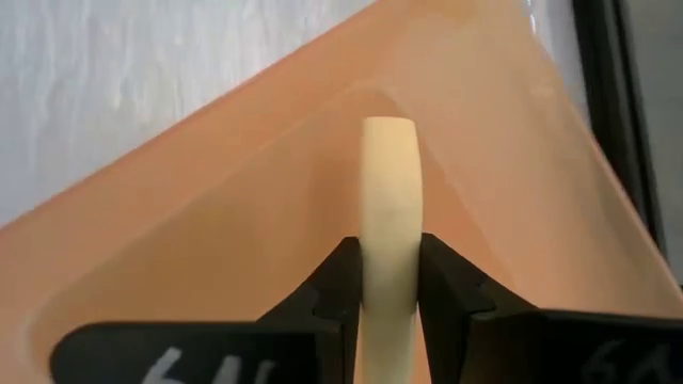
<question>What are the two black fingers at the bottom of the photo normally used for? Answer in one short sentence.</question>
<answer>They are used to grip and hold things.</answer>
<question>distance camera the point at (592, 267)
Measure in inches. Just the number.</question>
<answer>8</answer>
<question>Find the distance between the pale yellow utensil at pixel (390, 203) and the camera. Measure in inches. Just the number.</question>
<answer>4</answer>
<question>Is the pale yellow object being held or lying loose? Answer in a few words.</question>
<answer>being held</answer>
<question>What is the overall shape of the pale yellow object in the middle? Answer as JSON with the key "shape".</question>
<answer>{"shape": "long and narrow"}</answer>
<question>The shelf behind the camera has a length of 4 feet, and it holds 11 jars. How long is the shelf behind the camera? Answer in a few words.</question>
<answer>4 feet</answer>
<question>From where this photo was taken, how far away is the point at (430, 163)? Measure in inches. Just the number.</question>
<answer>7</answer>
